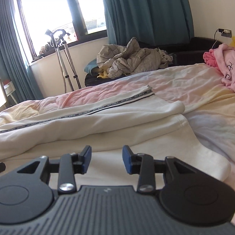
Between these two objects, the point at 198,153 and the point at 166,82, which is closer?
the point at 198,153

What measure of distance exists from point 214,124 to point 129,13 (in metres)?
1.577

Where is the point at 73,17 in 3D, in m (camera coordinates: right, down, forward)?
(-0.544, -1.322, 1.337)

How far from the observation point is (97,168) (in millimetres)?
266

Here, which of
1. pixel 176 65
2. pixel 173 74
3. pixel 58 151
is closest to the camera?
pixel 58 151

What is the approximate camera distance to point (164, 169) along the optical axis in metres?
0.085

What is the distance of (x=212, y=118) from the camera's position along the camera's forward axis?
1.088ft

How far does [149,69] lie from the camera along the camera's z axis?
44.26 inches

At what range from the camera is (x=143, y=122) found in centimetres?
32.9

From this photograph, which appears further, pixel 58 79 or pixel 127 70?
pixel 58 79

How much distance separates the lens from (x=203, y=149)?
0.783 feet

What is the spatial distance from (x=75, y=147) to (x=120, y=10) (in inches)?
63.60

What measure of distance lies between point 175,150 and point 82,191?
0.838 ft

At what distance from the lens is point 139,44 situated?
1.366m

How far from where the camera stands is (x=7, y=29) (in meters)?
1.058

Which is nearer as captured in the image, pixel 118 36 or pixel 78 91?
pixel 78 91

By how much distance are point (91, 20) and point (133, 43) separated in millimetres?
810

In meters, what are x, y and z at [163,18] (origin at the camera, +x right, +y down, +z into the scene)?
(0.610, -1.242, 1.308)

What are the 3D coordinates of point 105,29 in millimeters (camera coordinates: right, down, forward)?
(-141, -1161, 1503)

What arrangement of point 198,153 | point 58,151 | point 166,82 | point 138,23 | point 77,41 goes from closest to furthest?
point 198,153 < point 58,151 < point 166,82 < point 138,23 < point 77,41

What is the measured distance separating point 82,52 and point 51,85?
24.72 inches

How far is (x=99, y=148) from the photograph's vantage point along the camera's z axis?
30.4 cm

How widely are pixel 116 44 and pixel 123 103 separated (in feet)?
3.755
